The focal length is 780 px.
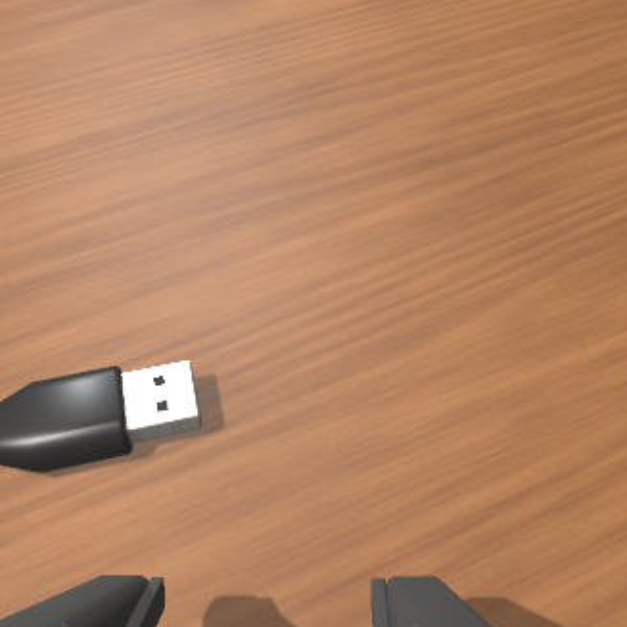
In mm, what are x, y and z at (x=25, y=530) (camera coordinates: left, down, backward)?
(45, 34, -123)

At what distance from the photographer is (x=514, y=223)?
0.542 ft

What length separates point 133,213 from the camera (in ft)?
0.56

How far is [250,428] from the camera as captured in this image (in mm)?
134

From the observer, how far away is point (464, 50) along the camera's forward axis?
0.21 metres

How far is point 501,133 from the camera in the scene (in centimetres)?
18.5

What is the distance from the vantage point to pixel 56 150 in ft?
0.61

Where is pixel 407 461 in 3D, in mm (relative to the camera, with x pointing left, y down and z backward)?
(-16, 25, -129)

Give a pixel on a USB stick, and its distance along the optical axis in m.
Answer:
(92, 417), 0.126 m

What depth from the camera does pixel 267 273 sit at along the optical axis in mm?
158

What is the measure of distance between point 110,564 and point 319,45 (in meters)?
0.15

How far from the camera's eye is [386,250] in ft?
0.53
